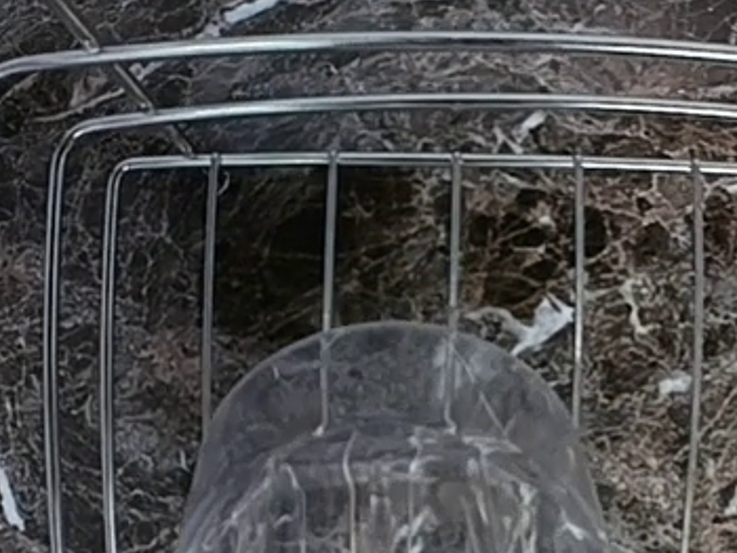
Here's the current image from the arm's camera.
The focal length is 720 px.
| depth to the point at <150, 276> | 20.5 cm. |
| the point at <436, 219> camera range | 19.6 cm. |
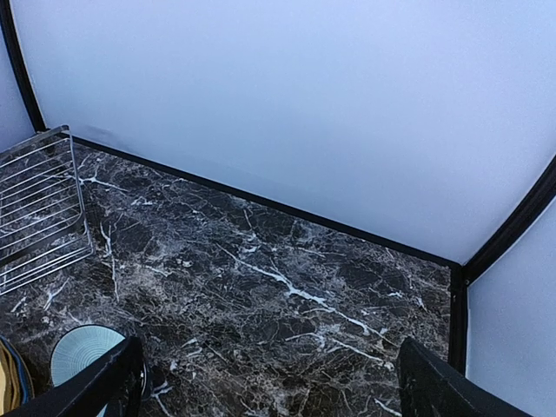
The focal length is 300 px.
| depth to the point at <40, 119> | 69.1 cm. |
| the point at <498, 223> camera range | 42.8 cm. |
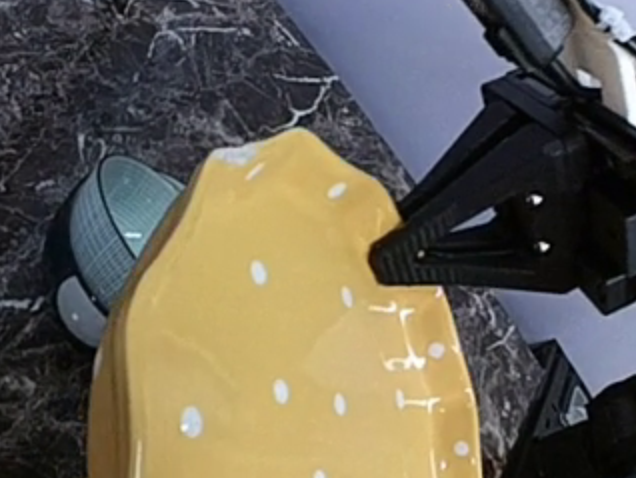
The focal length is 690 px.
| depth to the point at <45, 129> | 42.3 cm. |
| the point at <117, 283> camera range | 30.0 cm. |
